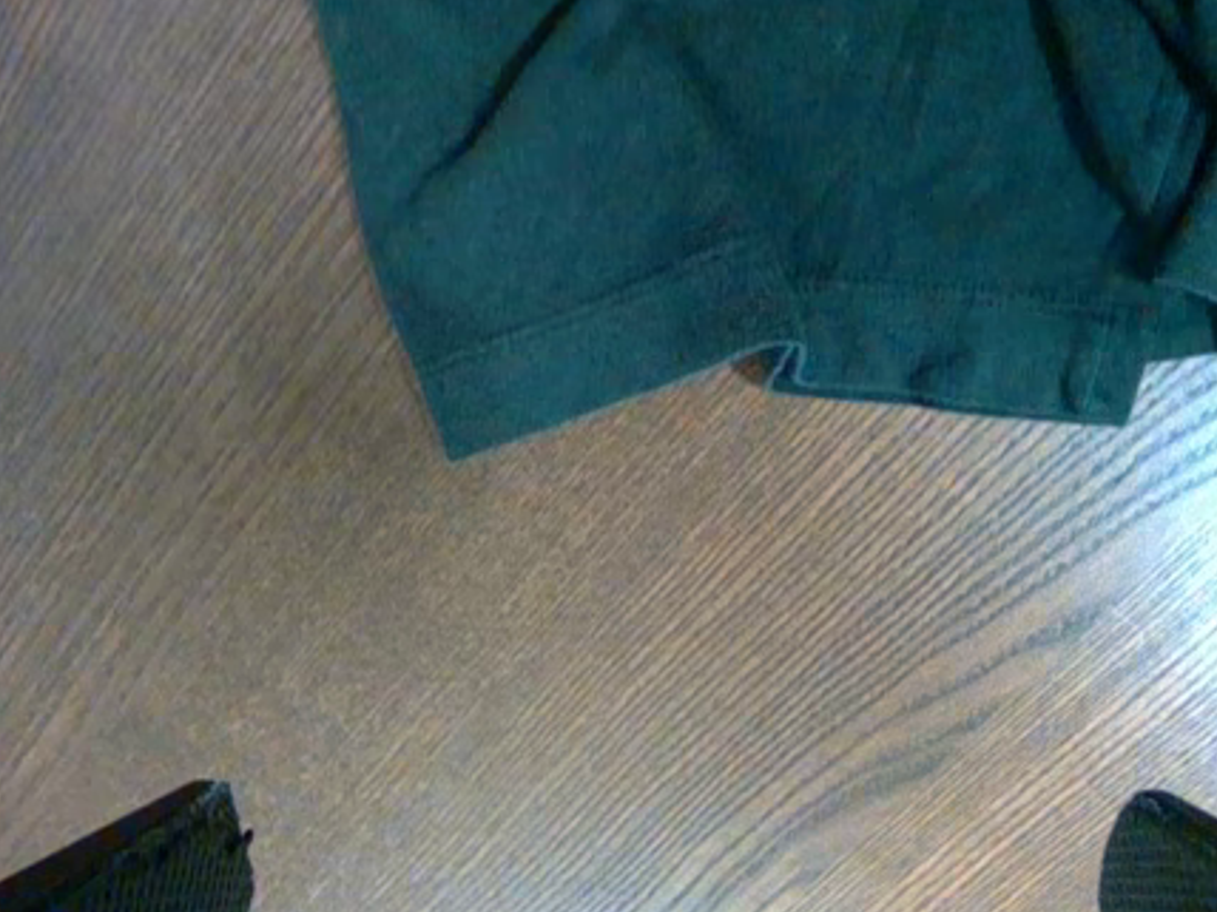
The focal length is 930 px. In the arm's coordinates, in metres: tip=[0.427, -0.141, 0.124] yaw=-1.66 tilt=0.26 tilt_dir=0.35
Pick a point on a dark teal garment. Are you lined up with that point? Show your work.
Dark teal garment: pixel (971, 197)
Spot straight below the gripper: (738, 540)
Offset right in the image ≈ 0.048 m
Offset up in the image ≈ 0.078 m
Image right, in the arm's axes = (cos(yaw), sin(yaw)) = (cos(-1.66), sin(-1.66)) = (-0.089, -0.996)
Image up, in the arm's axes = (-sin(yaw), cos(yaw)) = (0.996, -0.089)
Move = offset right × image right + offset up × image up = 0.048 × (-0.089, -0.996) + 0.078 × (0.996, -0.089) = (0.073, -0.055) m
Goal = tip + move = (0.427, -0.141) + (0.073, -0.055) = (0.500, -0.196) m
Length of the move = √(0.073² + (-0.055)²) = 0.091 m
Lined up (within 0.02 m)? 0.091 ≥ 0.02, so no
